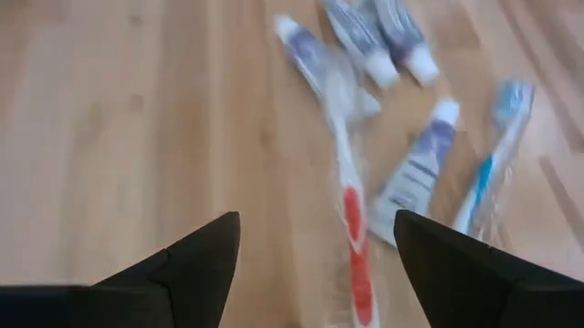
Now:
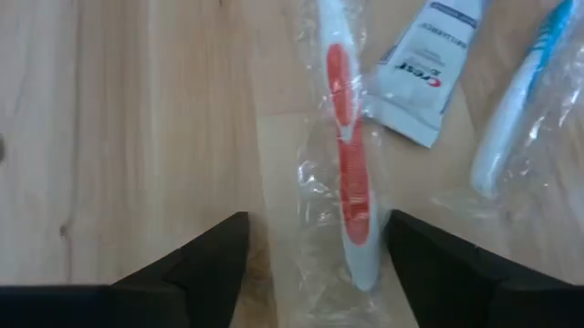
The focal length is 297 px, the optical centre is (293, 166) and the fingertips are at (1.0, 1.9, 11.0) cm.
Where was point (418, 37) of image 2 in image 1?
[400, 182]
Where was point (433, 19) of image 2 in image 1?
[410, 171]
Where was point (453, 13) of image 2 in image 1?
[422, 169]
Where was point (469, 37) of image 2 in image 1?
[432, 184]
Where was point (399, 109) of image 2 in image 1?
[390, 229]
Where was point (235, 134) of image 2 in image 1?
[278, 245]
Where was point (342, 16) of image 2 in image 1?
[354, 168]
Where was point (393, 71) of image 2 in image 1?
[385, 202]
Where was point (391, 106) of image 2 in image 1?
[385, 226]
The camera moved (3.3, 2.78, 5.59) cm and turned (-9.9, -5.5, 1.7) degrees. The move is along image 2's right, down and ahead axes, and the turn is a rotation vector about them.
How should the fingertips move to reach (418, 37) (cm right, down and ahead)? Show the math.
Same point in image 1: (400, 182)
Lens distortion: small
Without the rotation = (400, 182) rotated by (9.9, 5.5, -1.7) degrees = (434, 126)
Shift in y = 126 - 37 = 89 px
Pixels from centre = 126 - 166 = -40 px
Depth = (focal length * move down - pixels from centre * move ahead) / shift = (297 * 2.78 - (-40) * 5.59) / 89 = (825.66 - (-223.6)) / 89 = 1049.26 / 89 = 11.8 cm
Right of the camera = (x - centre x) * depth / focal length = (418 - 293) * 11.8 / 297 = 5.0 cm
Down from the camera = (y - centre y) * depth / focal length = (37 - 166) * 11.8 / 297 = -5.1 cm
Offset = (right, down, depth) - fingertips = (5.0, -5.1, 11.8) - (1.0, 1.9, 11.0) = (4.0, -7.0, 0.8) cm
Between the fingers? no
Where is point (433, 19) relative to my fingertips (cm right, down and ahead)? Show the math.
Same point in image 1: (410, 171)
Lens distortion: small
Without the rotation = (410, 171) rotated by (9.9, 5.5, -1.7) degrees = (446, 114)
Shift in y = 114 - 19 = 95 px
Pixels from centre = 114 - 166 = -52 px
Depth = (focal length * move down - pixels from centre * move ahead) / shift = (297 * 2.78 - (-52) * 5.59) / 95 = (825.66 - (-290.68)) / 95 = 1116.34 / 95 = 11.8 cm
Right of the camera ~ 5.6 cm
Down from the camera ~ -6.0 cm
Offset = (right, down, depth) - fingertips = (5.6, -6.0, 11.8) - (1.0, 1.9, 11.0) = (4.6, -7.9, 0.8) cm
Between the fingers? no
